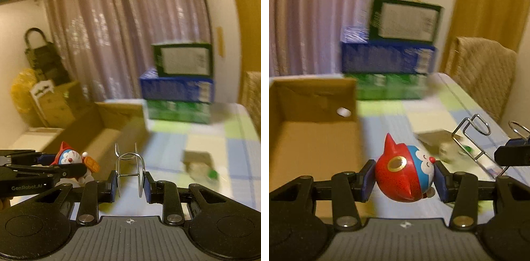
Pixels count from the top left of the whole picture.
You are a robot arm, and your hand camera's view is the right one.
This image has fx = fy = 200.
Hey, how wide's the cat figurine at (405, 173)? Answer in a sentence.
I'd say 4.1 cm.

What is the depth value of the cat figurine at (405, 173)? Answer in a sentence.
The depth is 12.3 cm.

I'd like the distance from the camera to the desk at (389, 123). Answer in a sentence.
Its depth is about 54.1 cm.

